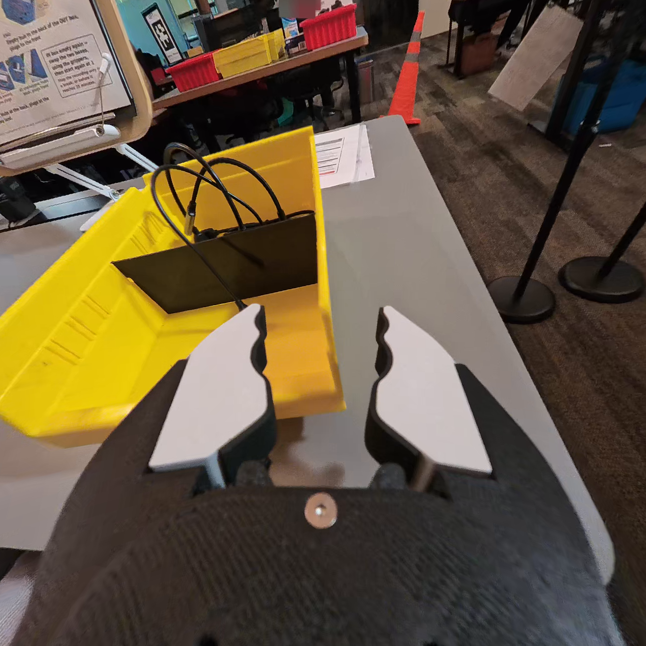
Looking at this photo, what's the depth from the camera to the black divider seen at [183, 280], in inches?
10 in.
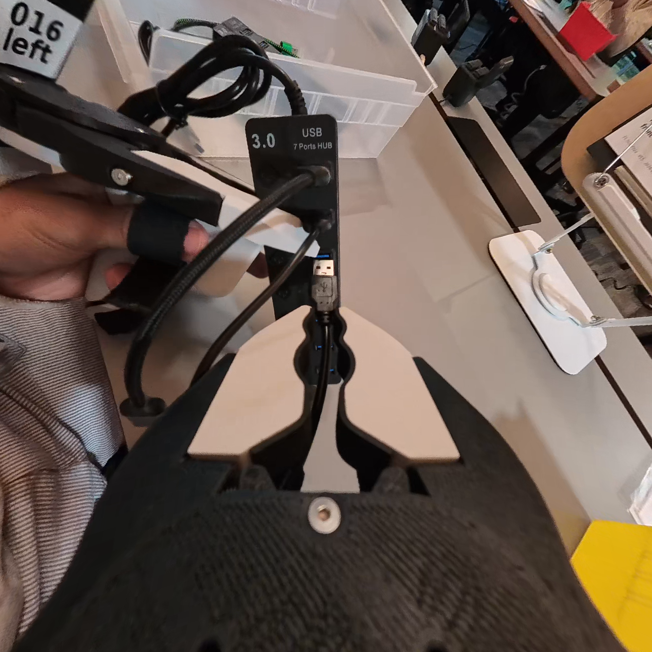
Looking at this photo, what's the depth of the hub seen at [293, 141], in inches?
5 in.
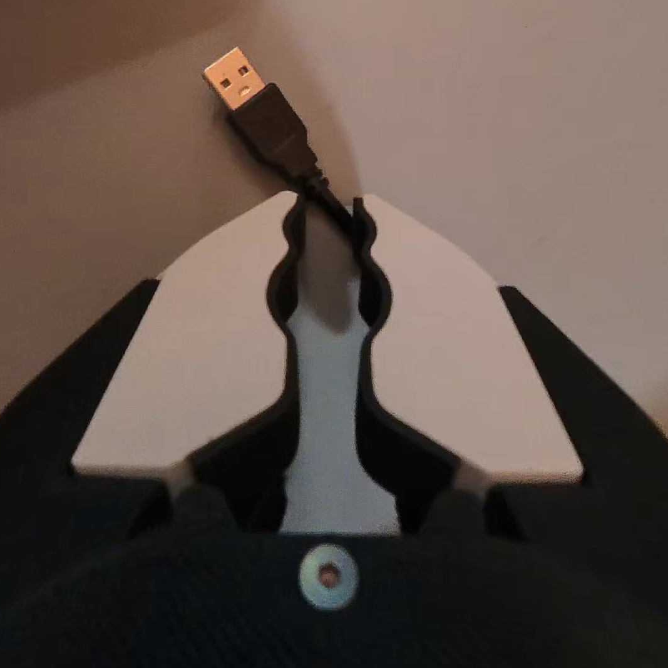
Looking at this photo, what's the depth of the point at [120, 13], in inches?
5 in.
